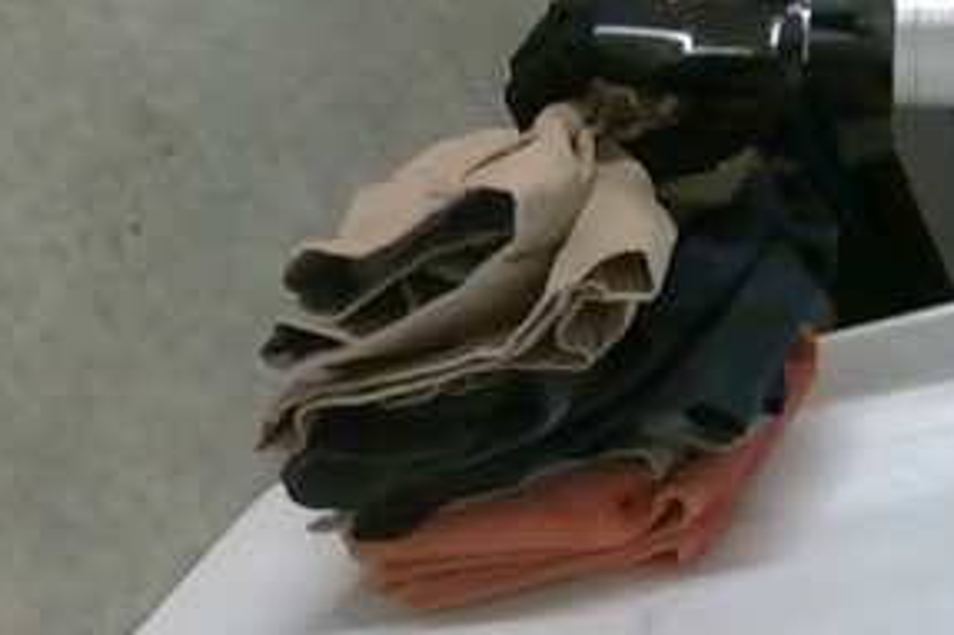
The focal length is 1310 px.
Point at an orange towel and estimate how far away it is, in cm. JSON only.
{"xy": [603, 520], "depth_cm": 56.8}
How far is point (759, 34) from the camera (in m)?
0.541
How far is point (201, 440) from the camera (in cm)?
90.5
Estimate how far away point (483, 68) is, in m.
1.382
